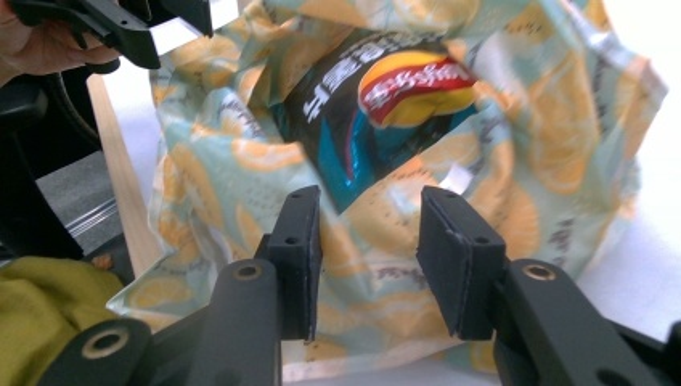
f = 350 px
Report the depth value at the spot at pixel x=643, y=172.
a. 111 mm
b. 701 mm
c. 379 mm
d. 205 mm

d

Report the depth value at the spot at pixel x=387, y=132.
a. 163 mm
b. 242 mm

a

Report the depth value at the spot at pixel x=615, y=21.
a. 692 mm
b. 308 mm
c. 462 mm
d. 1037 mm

b

